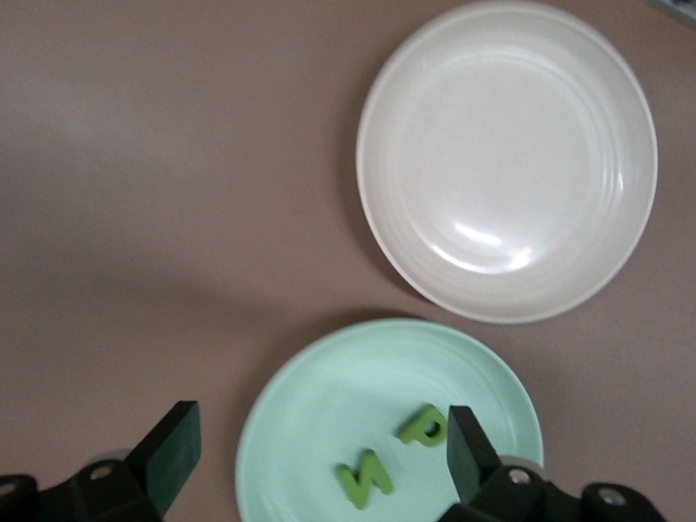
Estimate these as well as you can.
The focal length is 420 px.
### Guess how far pixel 103,38 is from the lens. A rough figure will do. Say it as you would aloud.
Two hundred fifty-three millimetres

### camera to pixel 36,243 distance pls
A rough figure will do. Say it as you would aloud.
Two hundred fifty-seven millimetres

### i need the depth for pixel 630,272
A rough figure will do. Say it as you would aloud.
Three hundred one millimetres

### At what distance from the camera does pixel 241,273 appear? A rough figure will do. Say it as you would aloud.
Two hundred seventy-one millimetres

